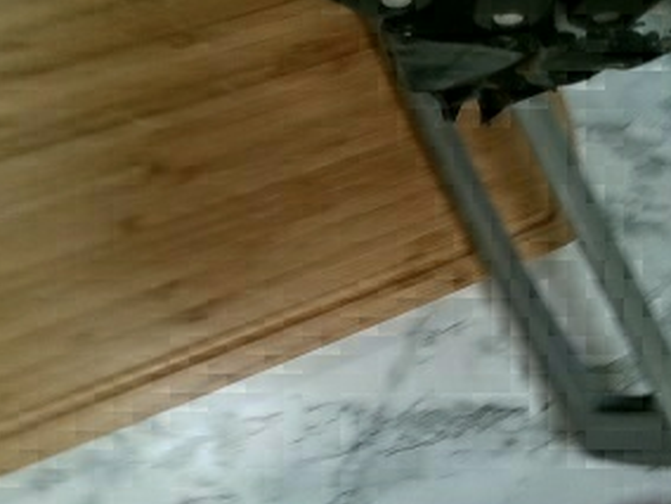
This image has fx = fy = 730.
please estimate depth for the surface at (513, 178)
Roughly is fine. It's roughly 38 centimetres from the lens.
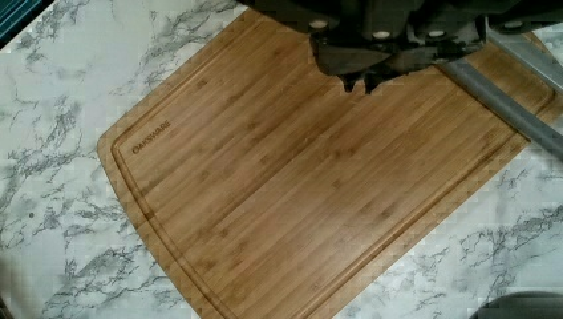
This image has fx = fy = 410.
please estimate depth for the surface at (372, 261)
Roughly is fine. It's roughly 38 centimetres from the lens.
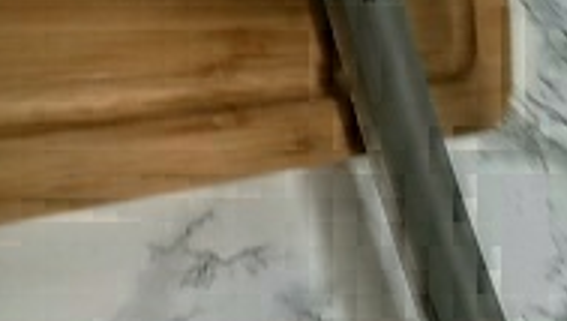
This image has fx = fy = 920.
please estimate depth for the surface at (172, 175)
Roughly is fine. It's roughly 18 centimetres from the lens.
